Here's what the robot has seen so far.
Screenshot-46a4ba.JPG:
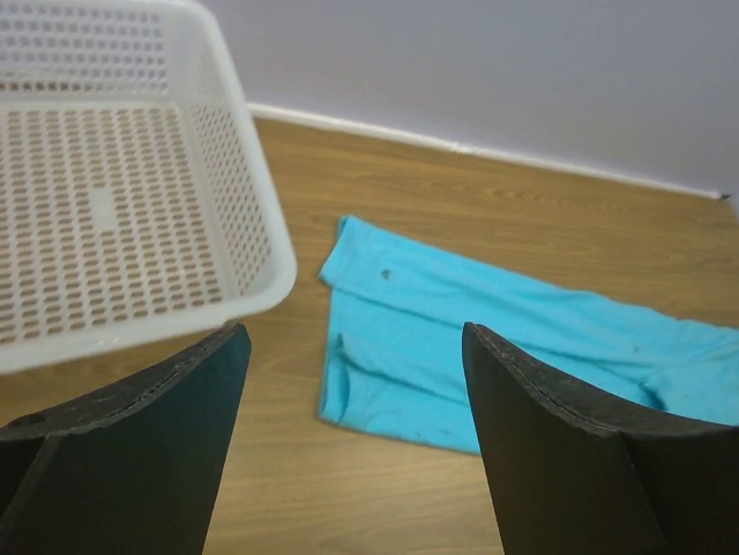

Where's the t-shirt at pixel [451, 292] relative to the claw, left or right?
Right
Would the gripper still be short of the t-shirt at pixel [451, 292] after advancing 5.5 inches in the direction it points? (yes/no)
Yes
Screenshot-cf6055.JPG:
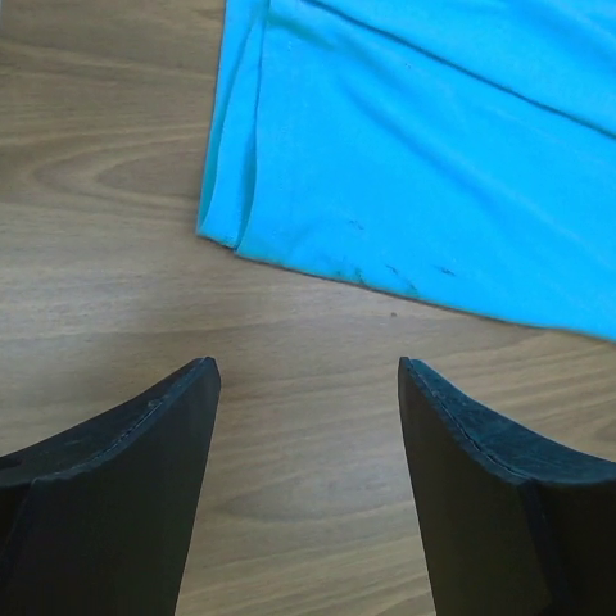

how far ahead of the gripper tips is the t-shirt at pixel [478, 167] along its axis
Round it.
6 inches
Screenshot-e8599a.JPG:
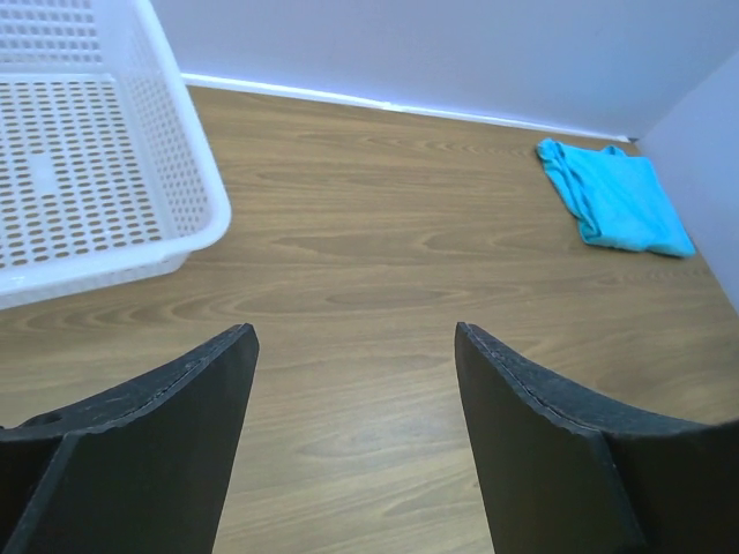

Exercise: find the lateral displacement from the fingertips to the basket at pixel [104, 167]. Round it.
Left 11 inches
